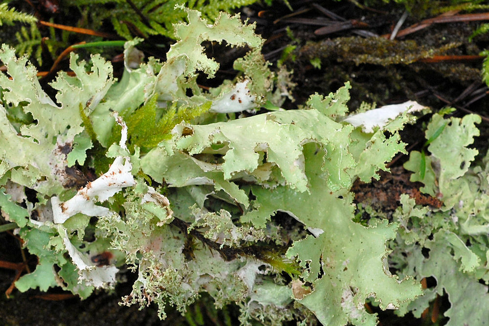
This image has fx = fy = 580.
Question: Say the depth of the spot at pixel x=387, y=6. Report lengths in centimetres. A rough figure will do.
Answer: The depth is 15 centimetres.

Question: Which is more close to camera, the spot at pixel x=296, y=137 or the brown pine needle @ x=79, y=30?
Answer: Should be the spot at pixel x=296, y=137.

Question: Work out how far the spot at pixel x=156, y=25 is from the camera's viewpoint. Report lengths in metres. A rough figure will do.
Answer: About 0.14 metres.

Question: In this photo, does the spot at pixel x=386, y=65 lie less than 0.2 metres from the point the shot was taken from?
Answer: Yes

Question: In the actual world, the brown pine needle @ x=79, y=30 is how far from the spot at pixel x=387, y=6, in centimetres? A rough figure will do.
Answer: The distance is about 8 centimetres.

